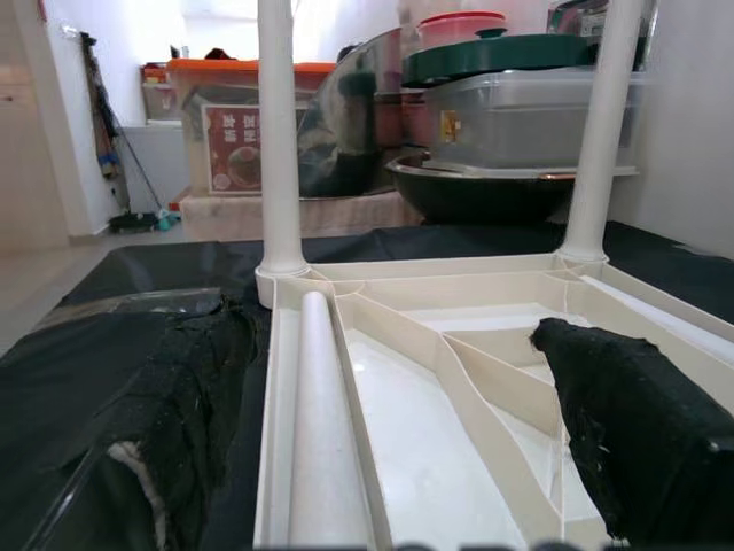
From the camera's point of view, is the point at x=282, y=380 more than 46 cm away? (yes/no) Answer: no
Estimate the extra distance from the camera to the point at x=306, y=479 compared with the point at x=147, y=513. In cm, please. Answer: The gap is 12.0 cm.
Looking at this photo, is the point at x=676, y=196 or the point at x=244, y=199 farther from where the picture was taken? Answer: The point at x=244, y=199 is the farther one.
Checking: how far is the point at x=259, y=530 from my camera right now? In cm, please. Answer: It's 17.2 cm away.
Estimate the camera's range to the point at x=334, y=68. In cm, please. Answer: Maybe 88.8 cm.
